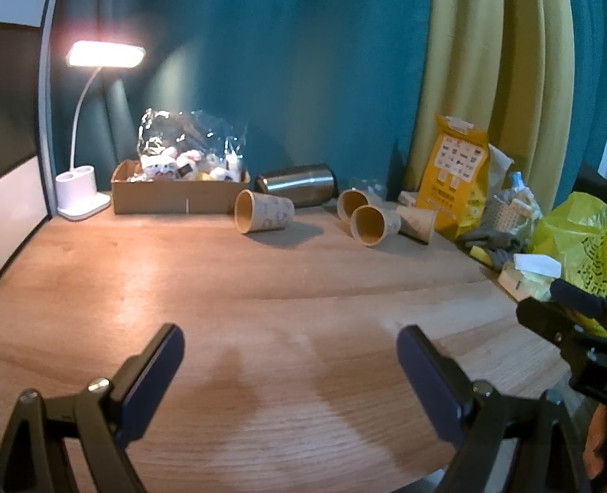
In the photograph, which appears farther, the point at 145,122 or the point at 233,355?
the point at 145,122

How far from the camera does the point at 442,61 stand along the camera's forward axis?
553 mm

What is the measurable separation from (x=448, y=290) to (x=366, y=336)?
0.656ft

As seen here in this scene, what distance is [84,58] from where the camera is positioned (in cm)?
25.6

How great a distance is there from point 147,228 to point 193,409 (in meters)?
0.326

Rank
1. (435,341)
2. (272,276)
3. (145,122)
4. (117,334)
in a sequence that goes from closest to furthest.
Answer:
1. (117,334)
2. (435,341)
3. (272,276)
4. (145,122)

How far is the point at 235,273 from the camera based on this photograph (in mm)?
370

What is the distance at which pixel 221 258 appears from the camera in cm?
39.2

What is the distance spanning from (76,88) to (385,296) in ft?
2.139

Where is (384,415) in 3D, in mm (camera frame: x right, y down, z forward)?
(78, 157, 224)

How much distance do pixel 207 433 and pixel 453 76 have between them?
856mm

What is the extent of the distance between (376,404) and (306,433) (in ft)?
0.247

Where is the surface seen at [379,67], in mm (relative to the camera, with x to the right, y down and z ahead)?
(180, -412, 544)

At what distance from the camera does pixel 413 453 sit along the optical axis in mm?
189

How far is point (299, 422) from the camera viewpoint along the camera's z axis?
20.8 centimetres

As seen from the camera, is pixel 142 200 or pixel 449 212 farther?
pixel 449 212

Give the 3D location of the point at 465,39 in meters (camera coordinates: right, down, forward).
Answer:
(0.428, -0.538, 0.497)

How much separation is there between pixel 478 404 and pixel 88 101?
63.7 centimetres

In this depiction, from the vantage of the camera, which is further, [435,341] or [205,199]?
[205,199]

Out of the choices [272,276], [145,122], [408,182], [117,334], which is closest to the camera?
[117,334]

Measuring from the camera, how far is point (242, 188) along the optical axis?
49.8cm

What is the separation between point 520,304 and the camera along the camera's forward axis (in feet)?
0.458

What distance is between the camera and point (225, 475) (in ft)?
0.505
